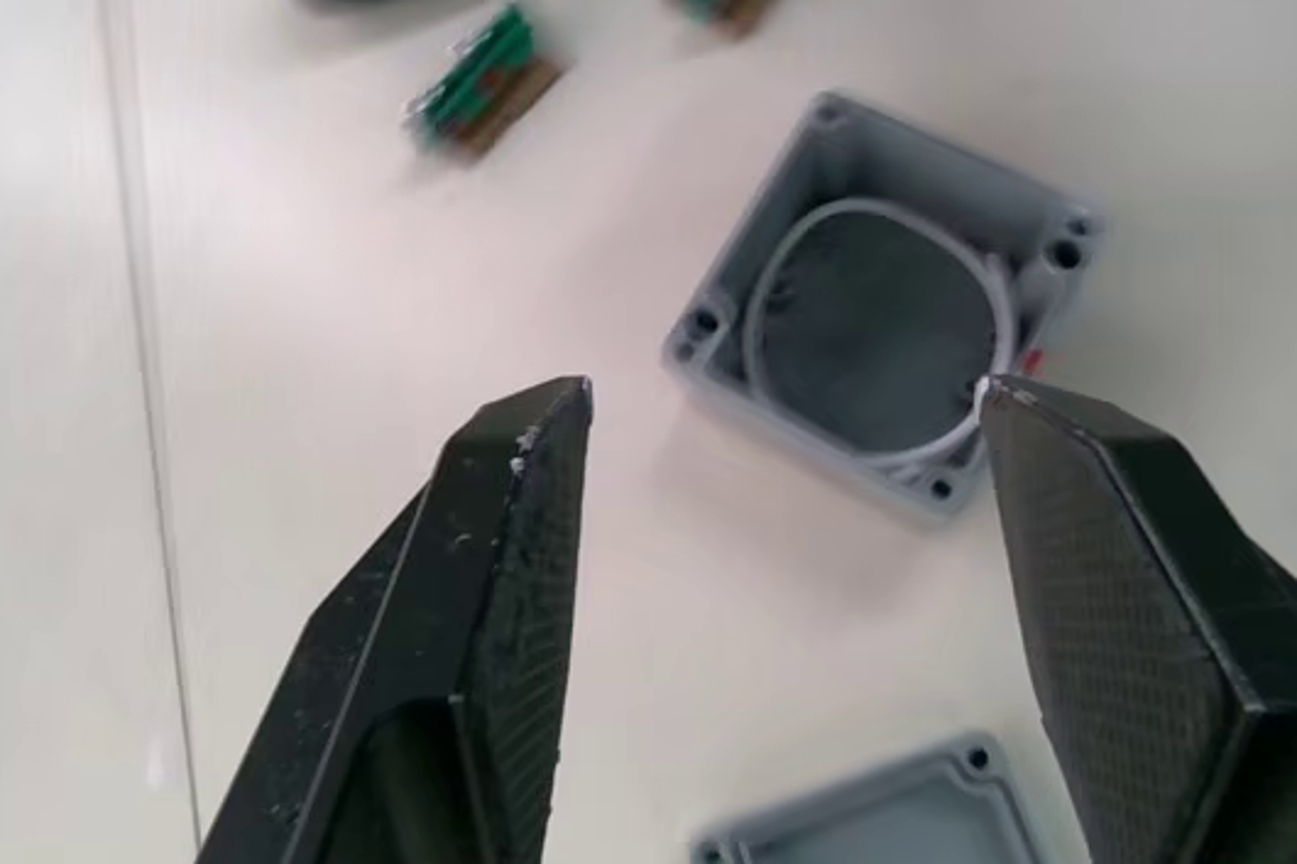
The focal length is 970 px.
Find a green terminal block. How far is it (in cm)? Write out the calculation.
Position in the image: (502, 74)
Opposite edges: (426, 142), (535, 40)
Span in pixels = sqrt((535 - 426)**2 + (142 - 40)**2) = 149 px
Real span ~ 4.3 cm
Distance from the camera = focal length * real span / span in pixels = 970 * 4.3 / 149 = 28.0 cm
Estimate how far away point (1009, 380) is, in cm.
9.7
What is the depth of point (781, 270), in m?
0.242
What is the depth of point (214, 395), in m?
0.259
